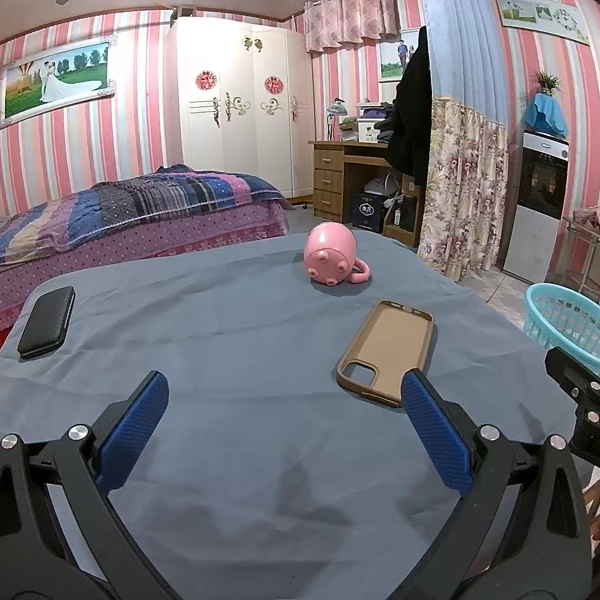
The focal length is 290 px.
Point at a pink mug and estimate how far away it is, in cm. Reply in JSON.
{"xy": [331, 256], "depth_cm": 37.8}
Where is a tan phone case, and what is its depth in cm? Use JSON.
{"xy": [386, 350], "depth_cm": 27.7}
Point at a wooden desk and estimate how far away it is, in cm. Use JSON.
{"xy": [342, 170], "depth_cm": 224.4}
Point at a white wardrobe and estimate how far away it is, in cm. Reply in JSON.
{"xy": [236, 106], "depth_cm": 232.1}
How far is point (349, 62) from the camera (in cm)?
220.6
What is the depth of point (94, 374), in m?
0.249
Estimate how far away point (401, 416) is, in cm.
20.7
